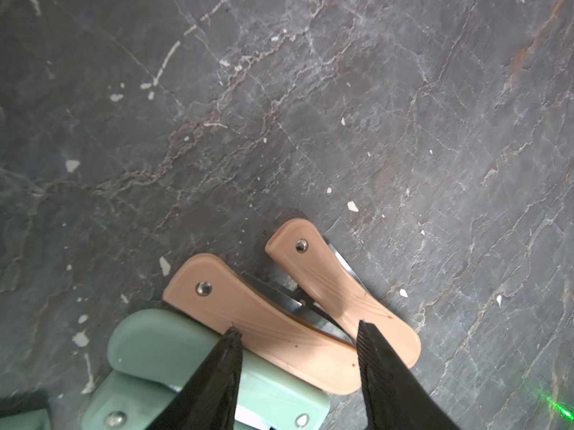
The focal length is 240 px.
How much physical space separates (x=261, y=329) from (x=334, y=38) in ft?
0.40

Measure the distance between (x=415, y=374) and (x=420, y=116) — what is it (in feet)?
0.45

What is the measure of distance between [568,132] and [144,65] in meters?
0.25

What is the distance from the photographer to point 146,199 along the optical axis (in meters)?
0.09

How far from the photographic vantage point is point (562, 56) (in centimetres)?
14.1

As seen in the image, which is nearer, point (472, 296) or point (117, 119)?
point (117, 119)

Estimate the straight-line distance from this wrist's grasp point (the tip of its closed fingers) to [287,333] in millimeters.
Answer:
9

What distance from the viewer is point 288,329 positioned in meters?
0.10

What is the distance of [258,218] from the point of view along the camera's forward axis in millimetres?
104

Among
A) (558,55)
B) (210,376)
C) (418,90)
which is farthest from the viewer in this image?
(558,55)

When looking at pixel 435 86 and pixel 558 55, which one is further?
pixel 558 55

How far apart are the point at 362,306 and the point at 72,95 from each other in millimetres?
136

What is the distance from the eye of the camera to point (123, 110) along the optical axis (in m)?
0.09

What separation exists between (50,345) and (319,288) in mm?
99

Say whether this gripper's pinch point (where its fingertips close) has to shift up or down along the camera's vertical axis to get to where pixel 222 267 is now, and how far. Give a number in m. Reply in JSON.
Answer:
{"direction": "up", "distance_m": 0.028}

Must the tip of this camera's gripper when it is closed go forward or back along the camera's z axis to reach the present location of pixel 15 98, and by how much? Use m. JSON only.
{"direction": "back", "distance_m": 0.017}

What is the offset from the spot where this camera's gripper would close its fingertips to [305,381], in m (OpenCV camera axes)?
(0.003, 0.024, 0.016)

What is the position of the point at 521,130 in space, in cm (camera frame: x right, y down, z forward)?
(14.6, -4.9, 13.9)

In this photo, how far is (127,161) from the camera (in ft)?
0.29

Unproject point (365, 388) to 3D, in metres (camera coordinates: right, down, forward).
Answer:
(0.029, 0.059, 0.088)

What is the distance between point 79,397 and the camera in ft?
0.31

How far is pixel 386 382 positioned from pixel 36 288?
0.12 m

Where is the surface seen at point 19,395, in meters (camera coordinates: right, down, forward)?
(-0.091, 0.058, 0.091)

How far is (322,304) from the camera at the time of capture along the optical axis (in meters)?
0.11

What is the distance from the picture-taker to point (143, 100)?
0.290ft

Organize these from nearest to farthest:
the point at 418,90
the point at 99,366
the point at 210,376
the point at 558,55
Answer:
1. the point at 210,376
2. the point at 99,366
3. the point at 418,90
4. the point at 558,55

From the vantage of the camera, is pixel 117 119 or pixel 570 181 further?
pixel 570 181
